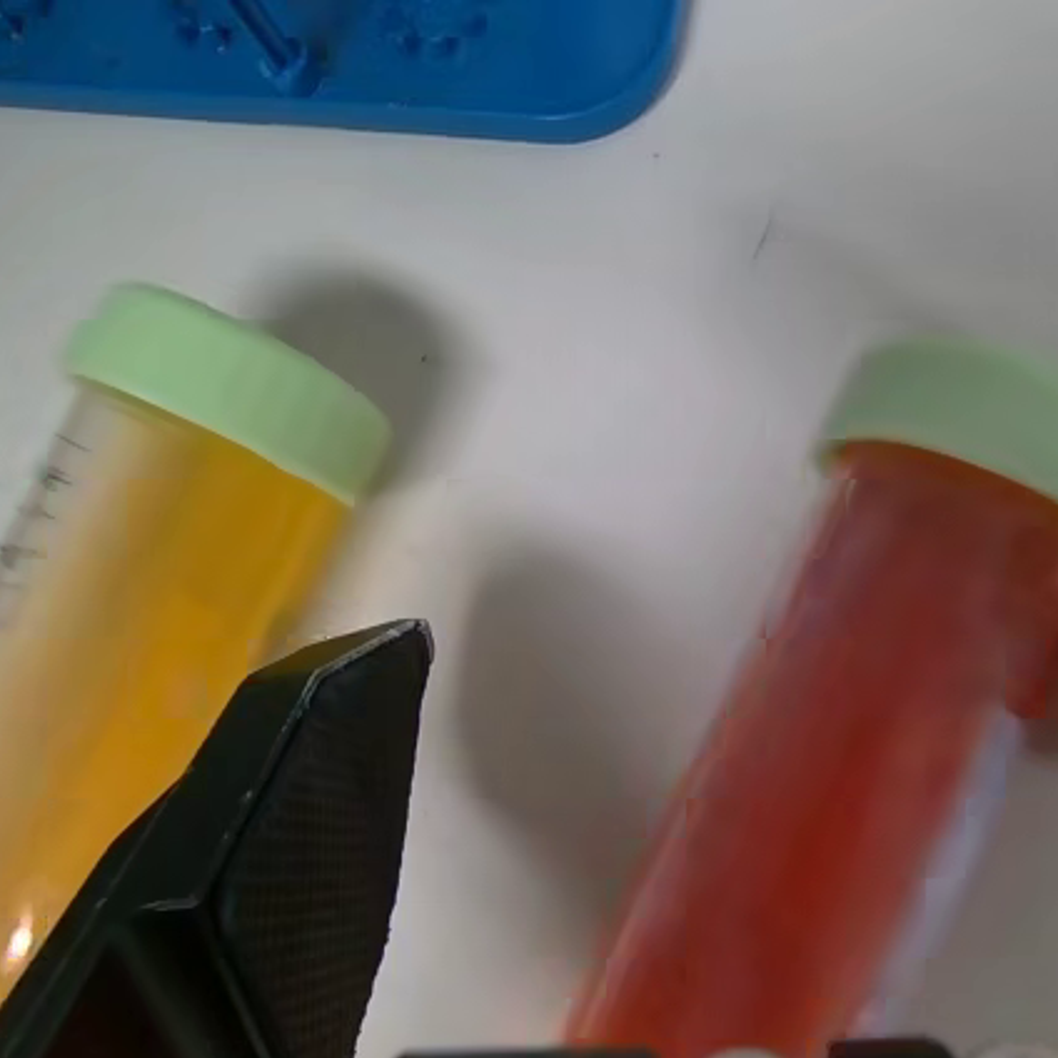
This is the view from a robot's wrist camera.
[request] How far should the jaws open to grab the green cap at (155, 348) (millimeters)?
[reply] 12 millimeters.
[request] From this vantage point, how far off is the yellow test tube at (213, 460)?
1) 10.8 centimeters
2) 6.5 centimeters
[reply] 1)
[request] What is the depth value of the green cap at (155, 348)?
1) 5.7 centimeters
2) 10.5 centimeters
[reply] 2)
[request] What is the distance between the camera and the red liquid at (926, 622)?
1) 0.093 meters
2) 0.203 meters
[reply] 1)
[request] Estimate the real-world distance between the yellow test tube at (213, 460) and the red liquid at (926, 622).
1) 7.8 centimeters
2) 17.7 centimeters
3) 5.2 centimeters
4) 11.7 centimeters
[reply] 1)
